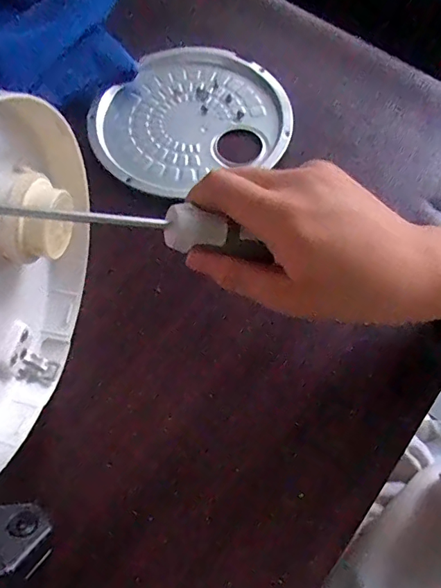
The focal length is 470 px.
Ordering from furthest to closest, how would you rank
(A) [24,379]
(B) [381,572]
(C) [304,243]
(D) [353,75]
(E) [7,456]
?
1. (D) [353,75]
2. (B) [381,572]
3. (A) [24,379]
4. (E) [7,456]
5. (C) [304,243]

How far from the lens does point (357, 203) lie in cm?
22.5

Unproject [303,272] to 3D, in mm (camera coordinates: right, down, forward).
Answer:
(39, -10, 222)

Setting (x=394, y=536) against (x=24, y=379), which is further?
(x=394, y=536)

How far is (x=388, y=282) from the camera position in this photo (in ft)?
0.753

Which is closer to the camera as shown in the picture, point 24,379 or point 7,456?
point 7,456

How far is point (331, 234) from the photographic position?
0.699 ft

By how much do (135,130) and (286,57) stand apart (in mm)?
171

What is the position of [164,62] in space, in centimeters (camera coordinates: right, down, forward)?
(-5.7, -23.5, 47.7)

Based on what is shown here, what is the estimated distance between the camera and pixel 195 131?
1.436 feet

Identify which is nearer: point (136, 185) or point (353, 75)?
point (136, 185)

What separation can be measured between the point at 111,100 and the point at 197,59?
0.100 m

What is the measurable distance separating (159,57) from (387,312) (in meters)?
0.376

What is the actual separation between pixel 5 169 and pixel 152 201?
0.510 feet

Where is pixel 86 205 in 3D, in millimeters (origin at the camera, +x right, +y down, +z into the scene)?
(-91, -60, 320)

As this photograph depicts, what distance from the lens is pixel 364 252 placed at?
220 millimetres

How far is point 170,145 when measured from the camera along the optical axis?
0.428 m

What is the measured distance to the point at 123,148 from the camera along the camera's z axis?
42.7cm

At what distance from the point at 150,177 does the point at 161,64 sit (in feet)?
0.480

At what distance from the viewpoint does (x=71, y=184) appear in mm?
311

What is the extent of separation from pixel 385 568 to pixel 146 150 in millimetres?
400

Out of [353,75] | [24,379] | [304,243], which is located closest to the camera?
[304,243]

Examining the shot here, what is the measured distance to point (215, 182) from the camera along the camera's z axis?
0.218 meters
